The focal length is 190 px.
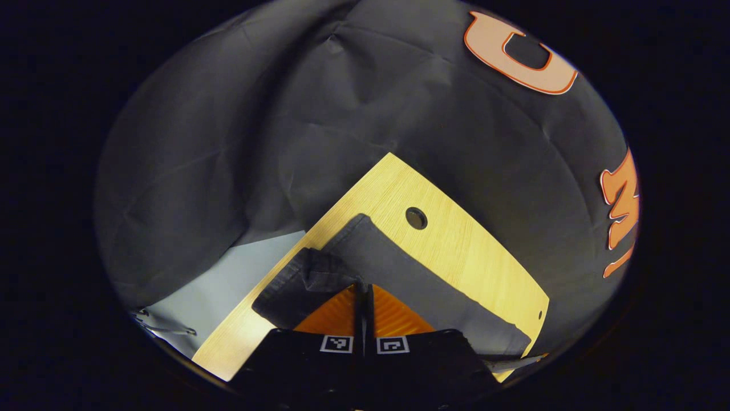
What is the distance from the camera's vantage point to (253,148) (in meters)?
0.46

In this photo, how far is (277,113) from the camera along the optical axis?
0.41 meters

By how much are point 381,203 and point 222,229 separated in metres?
0.68

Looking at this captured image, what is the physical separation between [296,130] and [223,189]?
32.0 centimetres

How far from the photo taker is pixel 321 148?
0.56 metres

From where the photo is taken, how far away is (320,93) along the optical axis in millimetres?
403

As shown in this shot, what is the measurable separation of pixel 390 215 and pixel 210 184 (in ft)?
1.69

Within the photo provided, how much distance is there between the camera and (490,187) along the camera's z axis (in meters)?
0.40

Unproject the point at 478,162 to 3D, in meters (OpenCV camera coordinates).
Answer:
(0.293, -0.134, 0.390)

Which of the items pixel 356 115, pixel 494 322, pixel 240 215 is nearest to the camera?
pixel 494 322

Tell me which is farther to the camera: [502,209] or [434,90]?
[502,209]

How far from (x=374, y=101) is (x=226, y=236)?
833 mm

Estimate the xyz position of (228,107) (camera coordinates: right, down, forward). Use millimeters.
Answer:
(-314, -267, 267)

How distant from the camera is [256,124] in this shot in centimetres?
39.4

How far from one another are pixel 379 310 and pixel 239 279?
99.1cm

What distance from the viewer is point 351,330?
7.8 cm

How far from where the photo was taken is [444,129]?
39.3 cm

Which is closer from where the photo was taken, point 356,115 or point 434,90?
point 434,90

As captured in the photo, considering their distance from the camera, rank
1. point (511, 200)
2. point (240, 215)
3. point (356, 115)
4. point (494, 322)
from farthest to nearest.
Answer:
point (240, 215), point (356, 115), point (511, 200), point (494, 322)

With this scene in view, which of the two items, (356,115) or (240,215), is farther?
(240,215)

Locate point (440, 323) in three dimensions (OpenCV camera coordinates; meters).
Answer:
(0.140, 0.240, 0.254)

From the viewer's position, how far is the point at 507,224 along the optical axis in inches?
16.17

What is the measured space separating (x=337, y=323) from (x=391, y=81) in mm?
530
